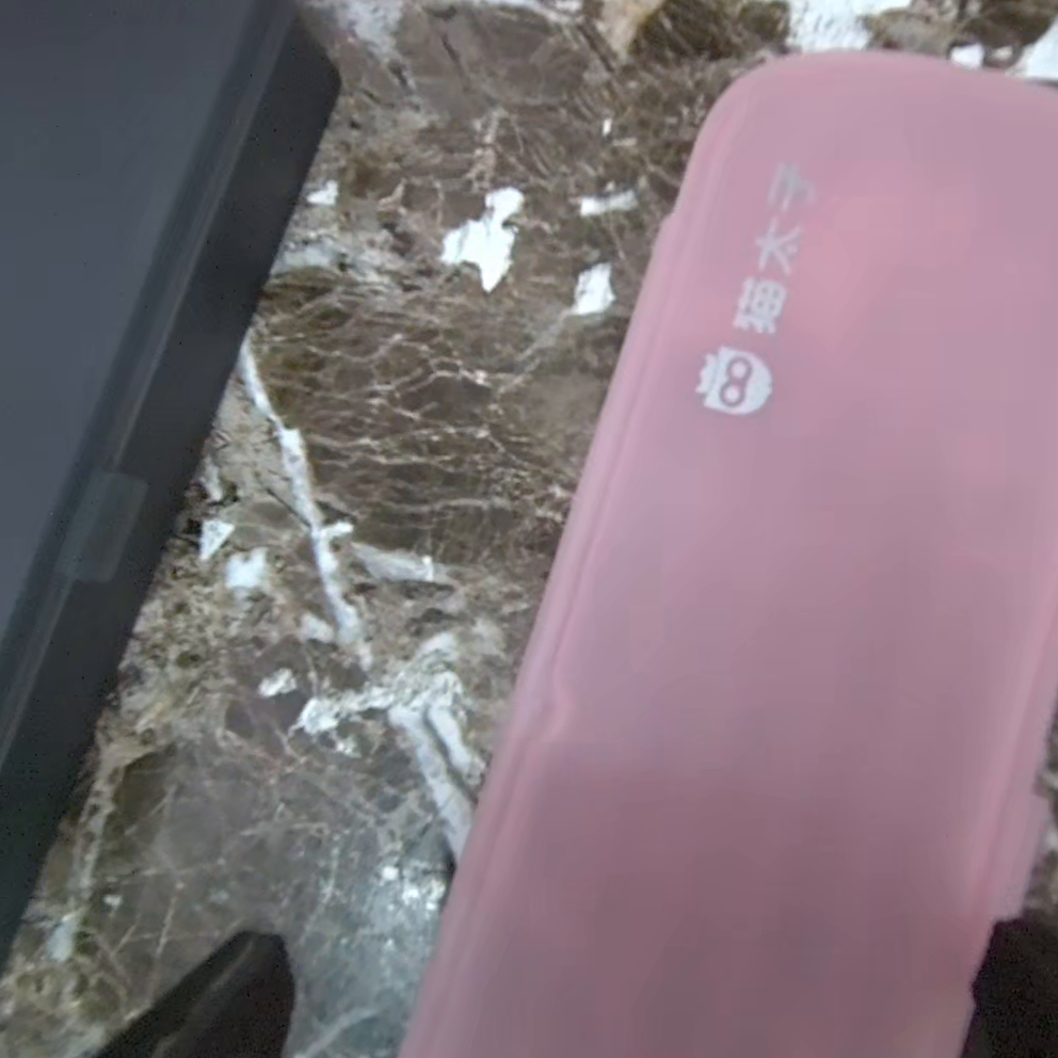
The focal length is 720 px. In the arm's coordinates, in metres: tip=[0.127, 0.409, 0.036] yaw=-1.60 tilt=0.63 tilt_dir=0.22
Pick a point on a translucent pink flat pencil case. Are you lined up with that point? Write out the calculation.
Translucent pink flat pencil case: at (823, 588)
Spot straight below the gripper: (665, 957)
Gap right in the image ≈ 0.024 m
Gap up in the image ≈ 0.049 m
Image right, in the arm's axes = (cos(yaw), sin(yaw)) = (cos(-1.60), sin(-1.60)) = (-0.029, -1.000)
Image up, in the arm's axes = (-sin(yaw), cos(yaw)) = (1.000, -0.029)
Move = gap right × image right + gap up × image up = 0.024 × (-0.029, -1.000) + 0.049 × (1.000, -0.029) = (0.048, -0.025) m
New position = tip + move = (0.127, 0.409) + (0.048, -0.025) = (0.175, 0.384) m
Distance to move = √(0.048² + (-0.025)²) = 0.054 m
Lined up (within 0.02 m)? 0.054 ≥ 0.02, so no
